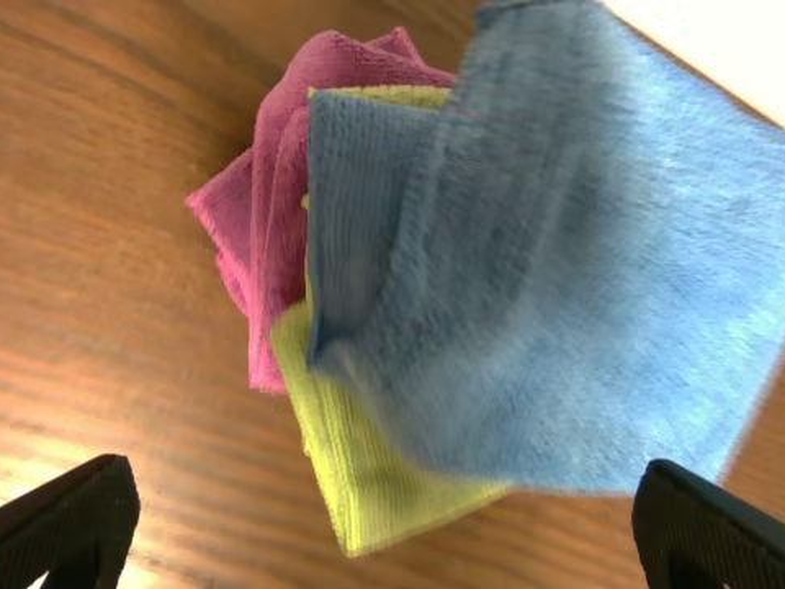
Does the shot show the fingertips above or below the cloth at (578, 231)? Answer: Below
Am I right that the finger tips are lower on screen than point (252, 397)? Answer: Yes
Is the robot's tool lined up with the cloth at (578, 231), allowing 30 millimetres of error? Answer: No
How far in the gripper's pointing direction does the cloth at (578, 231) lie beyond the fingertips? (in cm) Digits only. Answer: 6
